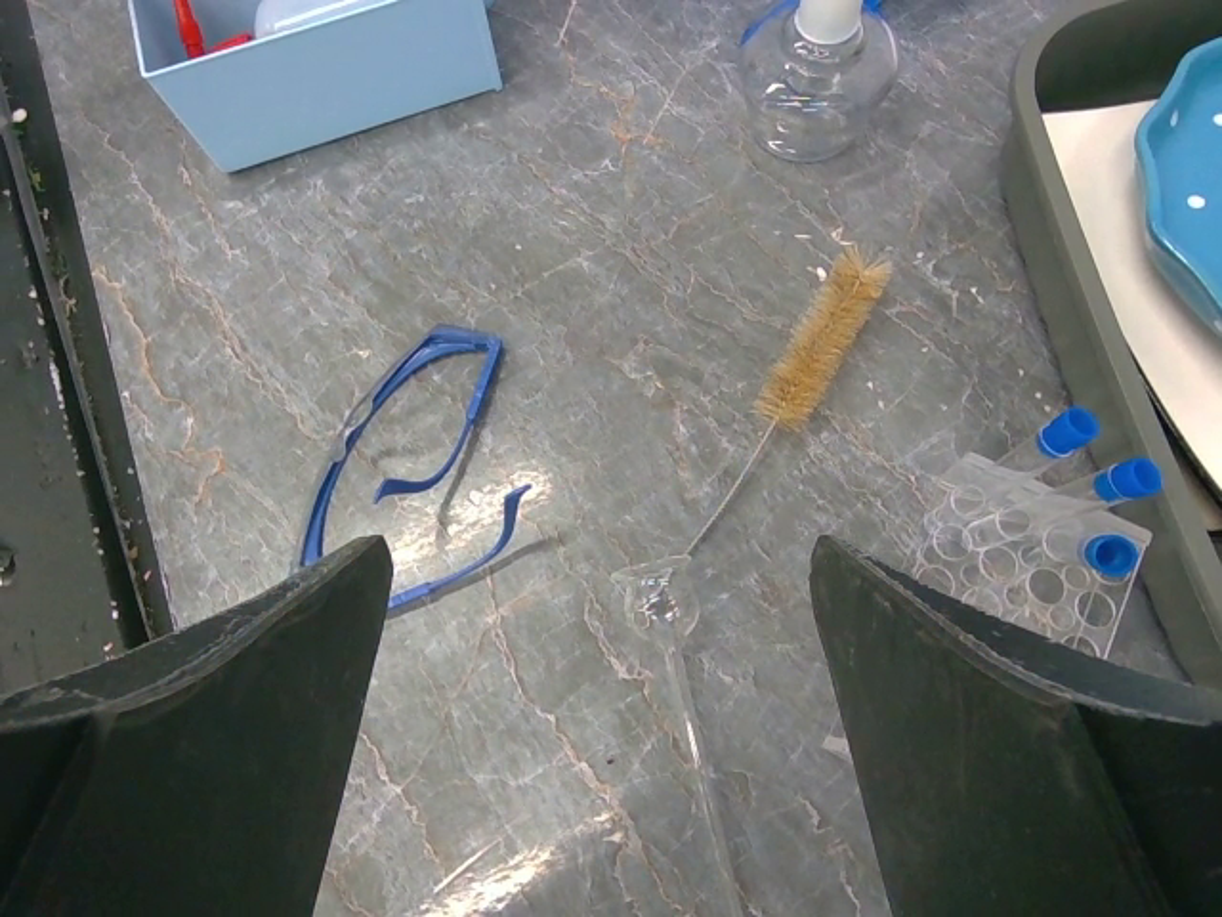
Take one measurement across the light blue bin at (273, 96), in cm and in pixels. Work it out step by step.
Real span ≈ 17.5 cm
Opposite edges: (153, 85), (501, 85)
Span in pixels = 501 − 153 = 348 px
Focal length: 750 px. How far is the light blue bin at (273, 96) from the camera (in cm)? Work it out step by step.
Distance = focal length × real span / span in pixels = 750 × 17.5 / 348 = 37.7 cm
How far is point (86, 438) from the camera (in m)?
0.373
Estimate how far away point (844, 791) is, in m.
0.298
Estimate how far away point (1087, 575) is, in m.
0.288
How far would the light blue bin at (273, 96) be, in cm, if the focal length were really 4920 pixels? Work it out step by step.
Distance = focal length × real span / span in pixels = 4920 × 17.5 / 348 = 247.4 cm
